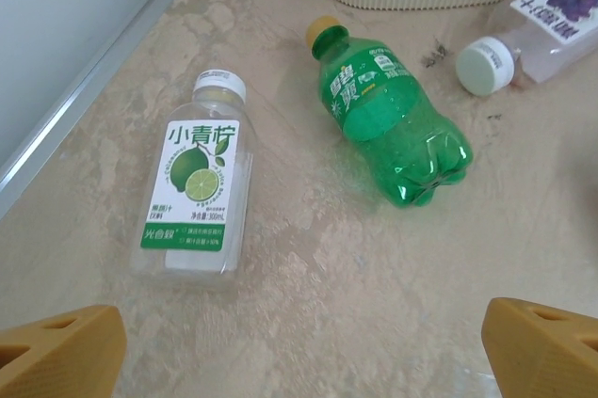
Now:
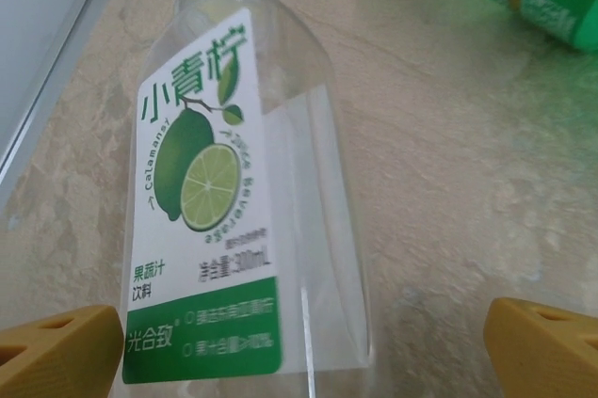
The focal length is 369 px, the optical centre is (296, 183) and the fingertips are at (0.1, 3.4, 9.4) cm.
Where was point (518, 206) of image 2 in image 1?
[311, 200]
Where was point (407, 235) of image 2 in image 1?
[264, 202]
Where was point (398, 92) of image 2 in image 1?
[282, 139]
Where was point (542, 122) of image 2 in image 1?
[334, 167]
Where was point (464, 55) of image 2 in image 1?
[315, 129]
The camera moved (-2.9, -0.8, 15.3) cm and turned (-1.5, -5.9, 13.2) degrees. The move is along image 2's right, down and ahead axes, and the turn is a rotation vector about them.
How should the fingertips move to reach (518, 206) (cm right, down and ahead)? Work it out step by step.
Same point in image 1: (311, 200)
Lens distortion: small
Corrected for the turn = (311, 200) rotated by (1.5, 5.9, -13.2) degrees = (351, 182)
Shift in x = 351 - 518 = -167 px
Pixels from centre = 351 - 296 = 55 px
Depth = (focal length * move right - pixels from centre * move ahead) / shift = (369 * (-2.9) - 55 * 15.3) / (-167) = (-1070.1 - 841.5) / (-167) = -1911.6 / (-167) = 11.4 cm
Right of the camera = (x - centre x) * depth / focal length = (518 - 296) * 11.4 / 369 = 6.9 cm
Down from the camera = (y - centre y) * depth / focal length = (206 - 183) * 11.4 / 369 = 0.7 cm
From the fingertips = (right, down, depth) - fingertips = (6.9, 0.7, 11.4) - (0.1, 3.4, 9.4) = (6.8, -2.7, 2.0) cm
Would closing now pinch that exact spot? no
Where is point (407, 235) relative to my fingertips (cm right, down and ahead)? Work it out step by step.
Same point in image 1: (264, 202)
Lens distortion: small
Corrected for the turn = (264, 202) rotated by (1.5, 5.9, -13.2) degrees = (306, 195)
Shift in x = 306 - 407 = -101 px
Pixels from centre = 306 - 296 = 10 px
Depth = (focal length * move right - pixels from centre * move ahead) / shift = (369 * (-2.9) - 10 * 15.3) / (-101) = (-1070.1 - 153) / (-101) = -1223.1 / (-101) = 12.1 cm
Right of the camera = (x - centre x) * depth / focal length = (407 - 296) * 12.1 / 369 = 3.6 cm
Down from the camera = (y - centre y) * depth / focal length = (235 - 183) * 12.1 / 369 = 1.7 cm
From the fingertips = (right, down, depth) - fingertips = (3.6, 1.7, 12.1) - (0.1, 3.4, 9.4) = (3.5, -1.7, 2.7) cm
Would closing now pinch that exact spot? no
